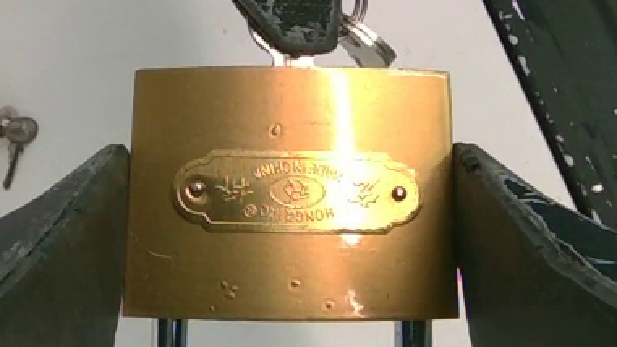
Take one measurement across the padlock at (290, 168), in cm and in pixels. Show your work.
Actual span ≈ 4.9 cm
Opposite edges: (290, 68), (290, 320)
Apparent span = 320 - 68 = 252 px
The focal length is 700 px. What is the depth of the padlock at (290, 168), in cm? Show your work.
Depth = focal length · actual span / apparent span = 700 · 4.9 / 252 = 13.6 cm
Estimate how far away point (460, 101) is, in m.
0.350
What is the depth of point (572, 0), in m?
0.353
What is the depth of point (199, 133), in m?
0.141
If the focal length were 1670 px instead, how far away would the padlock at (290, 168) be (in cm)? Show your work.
Depth = focal length · actual span / apparent span = 1670 · 4.9 / 252 = 32.5 cm
